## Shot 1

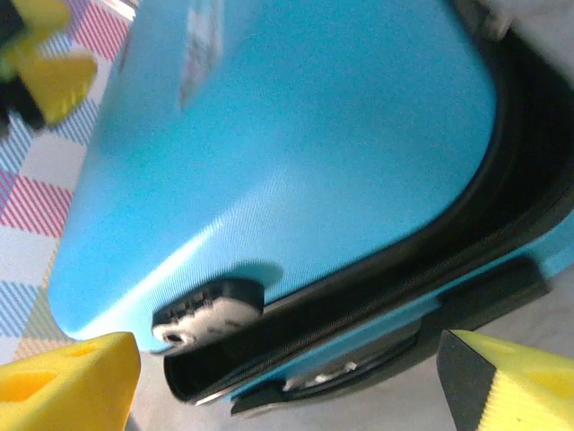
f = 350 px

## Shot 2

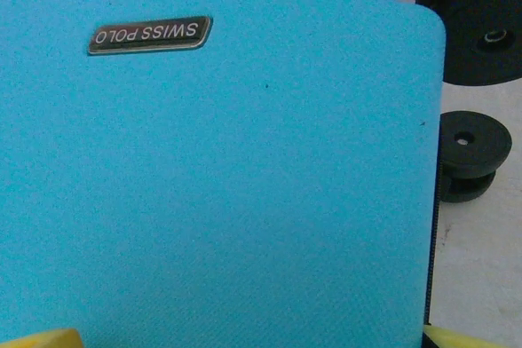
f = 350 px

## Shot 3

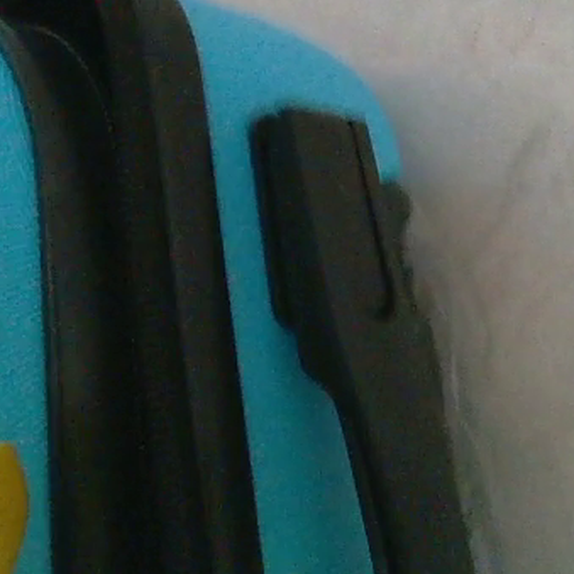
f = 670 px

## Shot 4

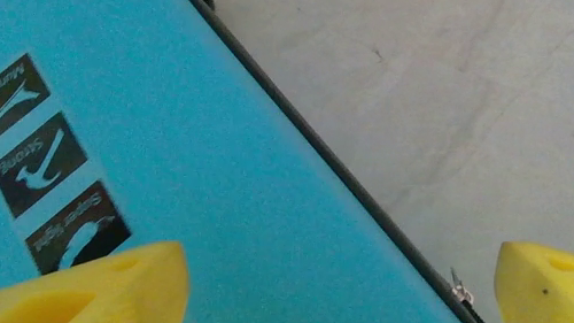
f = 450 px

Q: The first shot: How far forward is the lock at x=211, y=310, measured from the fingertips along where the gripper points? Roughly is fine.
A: approx. 6 centimetres
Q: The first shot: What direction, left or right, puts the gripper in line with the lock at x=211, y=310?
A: left
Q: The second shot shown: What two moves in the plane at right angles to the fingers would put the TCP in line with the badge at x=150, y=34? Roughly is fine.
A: 3 centimetres left, 8 centimetres up
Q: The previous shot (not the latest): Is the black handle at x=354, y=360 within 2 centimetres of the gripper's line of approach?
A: yes
